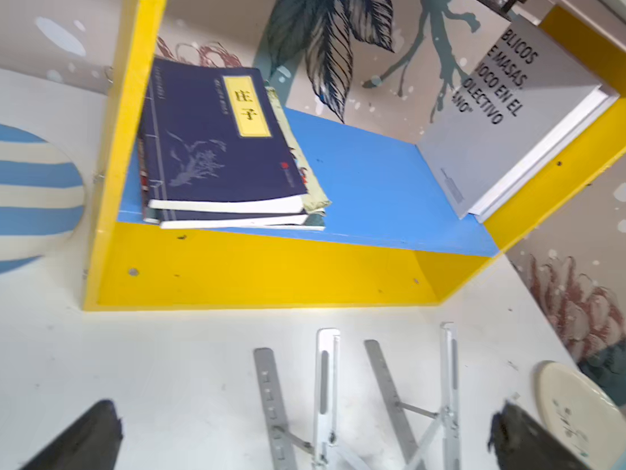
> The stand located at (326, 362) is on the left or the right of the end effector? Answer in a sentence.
For the stand located at (326, 362), it's right.
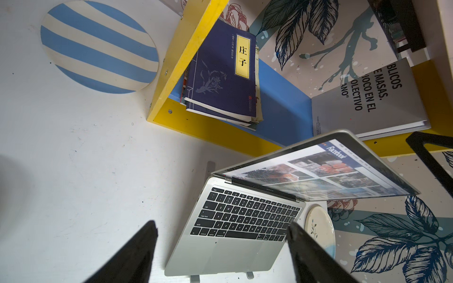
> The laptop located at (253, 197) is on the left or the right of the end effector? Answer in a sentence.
For the laptop, it's right.
